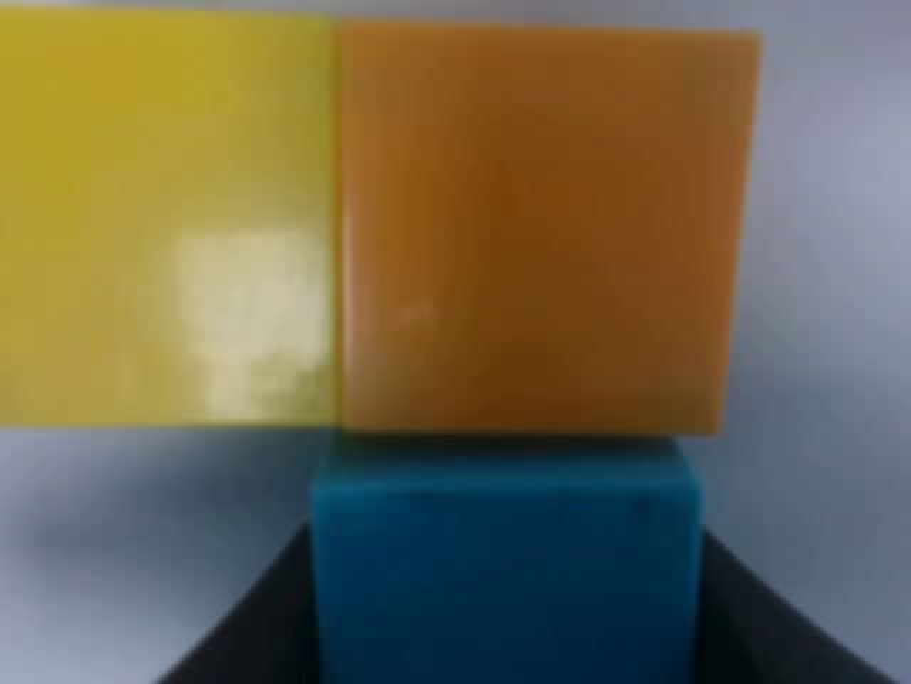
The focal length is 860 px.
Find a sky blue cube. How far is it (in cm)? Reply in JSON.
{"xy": [506, 563], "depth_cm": 9.4}
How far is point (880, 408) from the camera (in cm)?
13.1
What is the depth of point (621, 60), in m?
0.092
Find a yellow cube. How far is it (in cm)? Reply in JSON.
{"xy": [172, 214], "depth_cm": 9.6}
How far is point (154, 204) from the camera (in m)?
0.096
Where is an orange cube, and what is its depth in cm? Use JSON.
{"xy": [548, 230], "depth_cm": 9.2}
